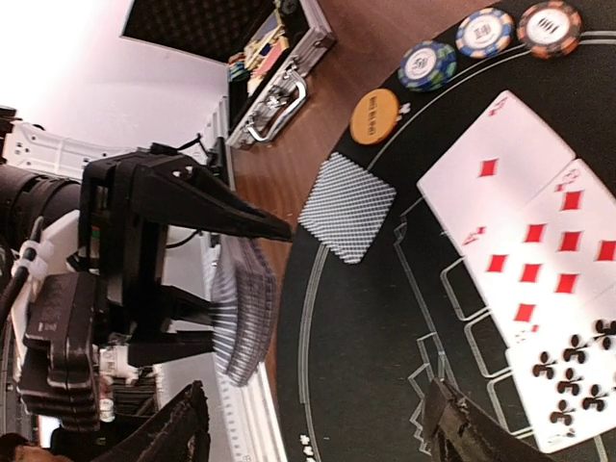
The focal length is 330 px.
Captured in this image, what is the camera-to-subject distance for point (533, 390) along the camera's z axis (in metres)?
0.122

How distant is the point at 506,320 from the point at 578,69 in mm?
143

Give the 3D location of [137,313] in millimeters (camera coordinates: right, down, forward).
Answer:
(-103, 50, 169)

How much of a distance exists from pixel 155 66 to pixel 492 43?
22.21 inches

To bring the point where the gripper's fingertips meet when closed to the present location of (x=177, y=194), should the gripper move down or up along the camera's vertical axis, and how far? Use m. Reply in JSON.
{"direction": "up", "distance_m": 0.069}

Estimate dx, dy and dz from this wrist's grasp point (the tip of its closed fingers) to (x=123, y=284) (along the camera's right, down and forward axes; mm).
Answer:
(-93, -28, 46)

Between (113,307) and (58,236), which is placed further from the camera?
(113,307)

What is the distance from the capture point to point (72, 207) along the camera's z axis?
138mm

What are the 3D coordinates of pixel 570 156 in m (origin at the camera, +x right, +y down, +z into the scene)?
(0.131, -0.037, 0.127)

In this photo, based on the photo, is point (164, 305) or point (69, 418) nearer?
point (69, 418)

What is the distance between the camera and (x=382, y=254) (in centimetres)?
22.4

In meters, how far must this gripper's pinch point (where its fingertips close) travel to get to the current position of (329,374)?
0.163

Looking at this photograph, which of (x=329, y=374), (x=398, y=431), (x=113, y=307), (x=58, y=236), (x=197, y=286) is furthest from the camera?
(x=197, y=286)

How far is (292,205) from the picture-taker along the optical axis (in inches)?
13.00

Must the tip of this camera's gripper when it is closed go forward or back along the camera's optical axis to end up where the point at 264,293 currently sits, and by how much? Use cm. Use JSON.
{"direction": "forward", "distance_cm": 3.6}

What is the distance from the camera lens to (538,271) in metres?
0.135

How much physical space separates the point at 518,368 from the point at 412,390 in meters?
0.071

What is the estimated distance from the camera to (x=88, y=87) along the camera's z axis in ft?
1.586

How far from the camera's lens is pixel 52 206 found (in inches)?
5.25

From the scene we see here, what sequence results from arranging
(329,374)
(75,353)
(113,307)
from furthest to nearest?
(329,374)
(113,307)
(75,353)

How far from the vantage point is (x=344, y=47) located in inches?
12.04

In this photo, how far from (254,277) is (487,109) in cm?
16.5

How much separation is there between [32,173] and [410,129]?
0.255 m

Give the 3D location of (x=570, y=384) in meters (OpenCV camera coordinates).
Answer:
(0.120, 0.073, 0.107)

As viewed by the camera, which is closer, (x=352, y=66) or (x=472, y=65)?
(x=472, y=65)

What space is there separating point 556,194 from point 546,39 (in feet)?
0.295

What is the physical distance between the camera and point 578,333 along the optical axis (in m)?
0.111
